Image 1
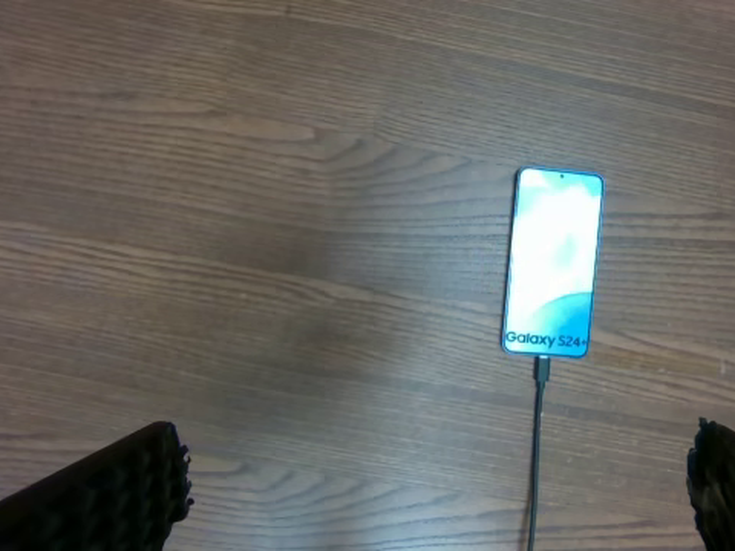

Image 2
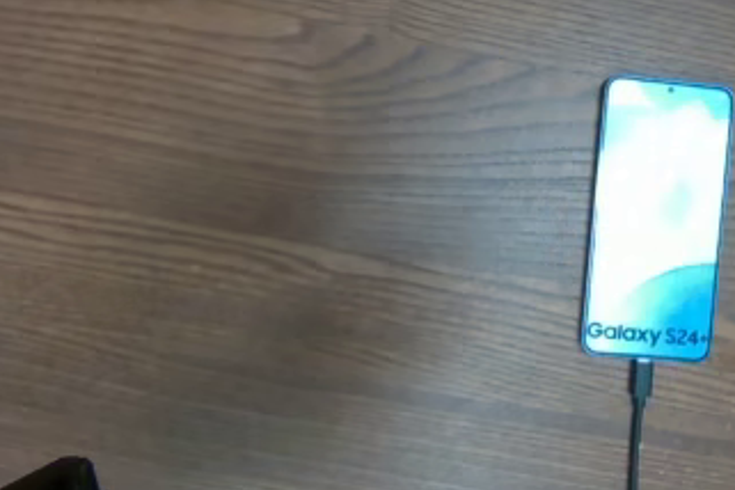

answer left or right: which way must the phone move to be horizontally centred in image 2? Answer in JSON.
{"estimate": "left"}
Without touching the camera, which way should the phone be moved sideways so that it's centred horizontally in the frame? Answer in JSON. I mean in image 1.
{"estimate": "left"}
